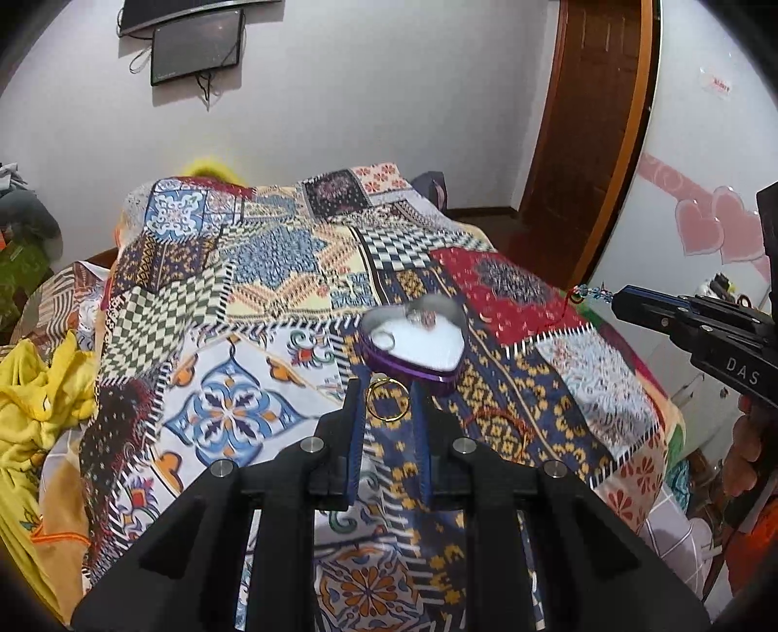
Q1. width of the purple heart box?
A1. 9.6 centimetres

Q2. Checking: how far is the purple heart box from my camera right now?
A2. 25.9 centimetres

